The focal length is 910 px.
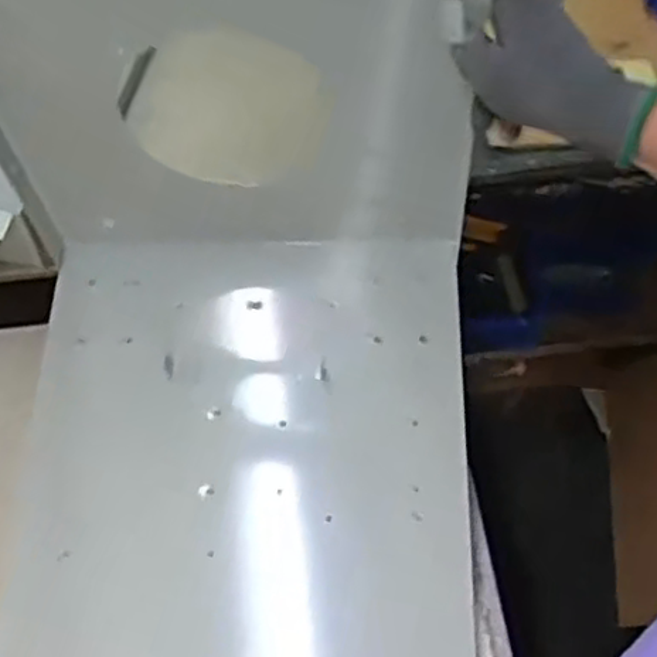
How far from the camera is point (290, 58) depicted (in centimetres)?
70.6

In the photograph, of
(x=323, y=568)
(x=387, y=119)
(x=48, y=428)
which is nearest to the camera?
(x=323, y=568)

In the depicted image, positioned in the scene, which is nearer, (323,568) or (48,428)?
(323,568)

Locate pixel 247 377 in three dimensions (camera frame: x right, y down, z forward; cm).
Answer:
(-6.0, 3.7, 69.2)

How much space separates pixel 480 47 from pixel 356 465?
0.996ft

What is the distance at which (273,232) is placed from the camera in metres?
0.73

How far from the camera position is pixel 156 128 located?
785 millimetres

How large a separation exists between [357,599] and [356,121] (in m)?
0.39

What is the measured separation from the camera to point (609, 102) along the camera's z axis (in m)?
0.51

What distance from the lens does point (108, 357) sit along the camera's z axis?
709mm

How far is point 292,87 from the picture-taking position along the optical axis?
0.74m

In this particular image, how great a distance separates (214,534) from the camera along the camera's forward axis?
2.089ft

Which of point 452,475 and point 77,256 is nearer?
point 452,475

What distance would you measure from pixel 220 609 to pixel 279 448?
118mm

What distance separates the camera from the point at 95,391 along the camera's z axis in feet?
2.30

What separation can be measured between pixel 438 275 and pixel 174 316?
0.687 feet

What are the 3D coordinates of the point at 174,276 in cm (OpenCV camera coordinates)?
(-12.1, -4.1, 73.0)

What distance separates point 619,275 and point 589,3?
42.4 centimetres

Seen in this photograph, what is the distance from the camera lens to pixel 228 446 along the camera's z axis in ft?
2.19

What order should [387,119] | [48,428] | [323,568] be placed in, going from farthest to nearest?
1. [387,119]
2. [48,428]
3. [323,568]

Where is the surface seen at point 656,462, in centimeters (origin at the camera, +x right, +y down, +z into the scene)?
(50.2, 20.5, 136.2)

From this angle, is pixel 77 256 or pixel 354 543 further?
pixel 77 256

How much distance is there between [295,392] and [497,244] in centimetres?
61.7
